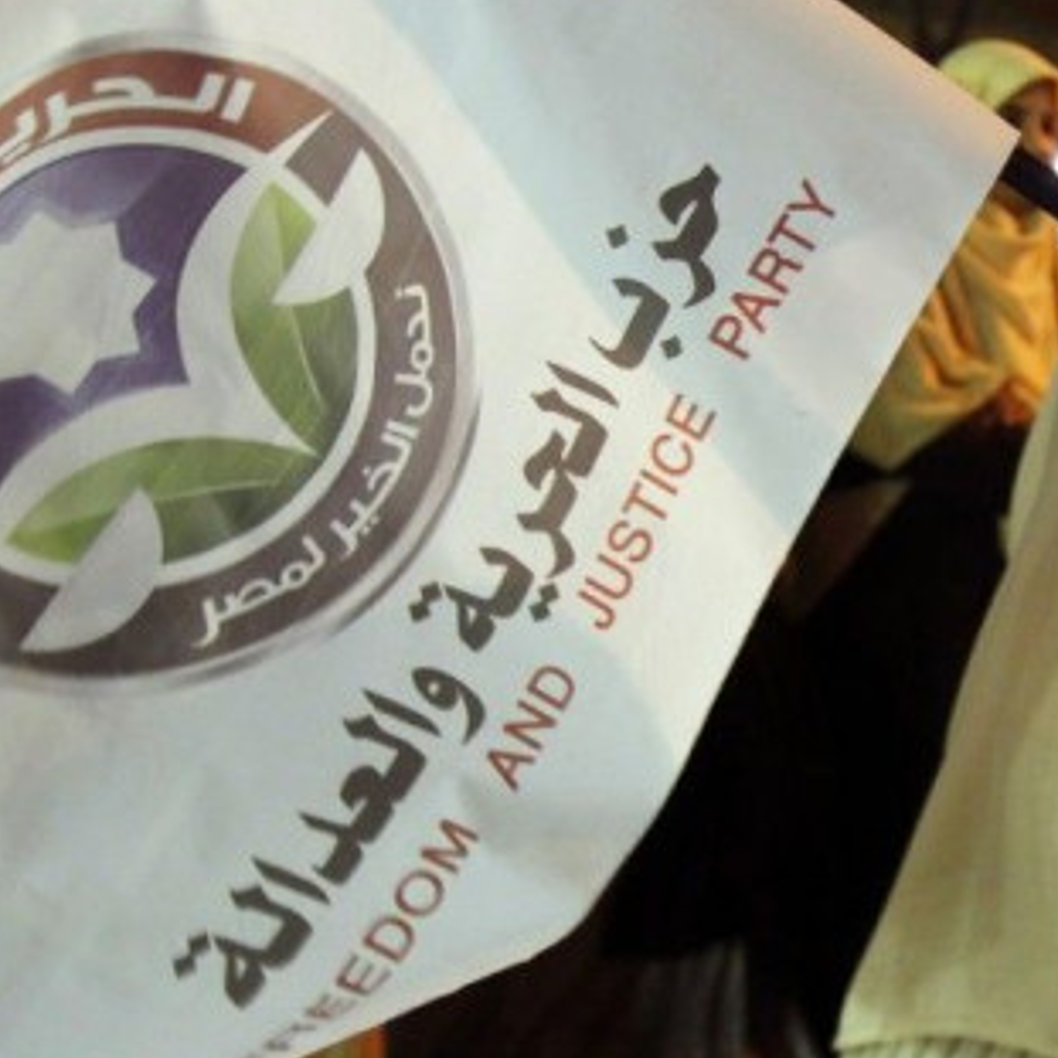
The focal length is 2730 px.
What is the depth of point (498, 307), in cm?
113.6
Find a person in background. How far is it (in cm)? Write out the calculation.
Location: (930, 515)
Opposite edges: (814, 1018), (1032, 52)
Size in the image = √((1032 - 814)² + (1018 - 52)²) = 990 px
True size ≈ 89.9 cm
Distance = focal length · true size / size in the image = 2730 · 89.9 / 990 = 247.9 cm
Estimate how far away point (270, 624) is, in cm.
111.7
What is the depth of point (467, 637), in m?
1.118
